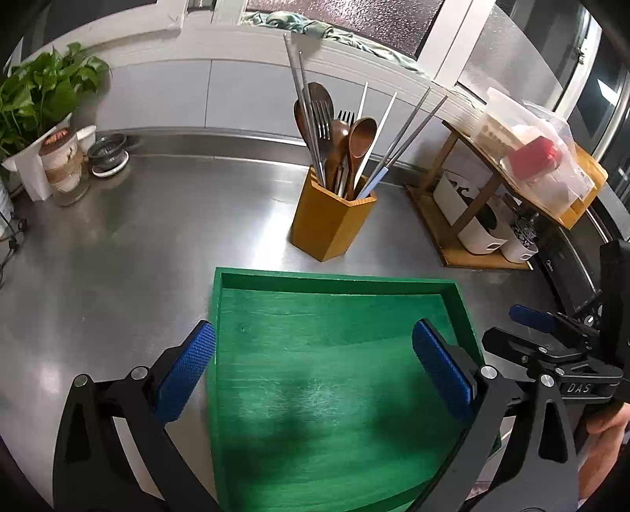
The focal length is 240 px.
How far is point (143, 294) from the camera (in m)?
0.219
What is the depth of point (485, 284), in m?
0.406
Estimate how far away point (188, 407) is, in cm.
16.9
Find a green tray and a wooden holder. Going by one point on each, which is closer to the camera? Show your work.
Green tray: at (329, 414), depth ≈ 19.4 cm
Wooden holder: at (327, 223), depth ≈ 27.4 cm
Compare the depths: 19.4 < 27.4
Answer: green tray
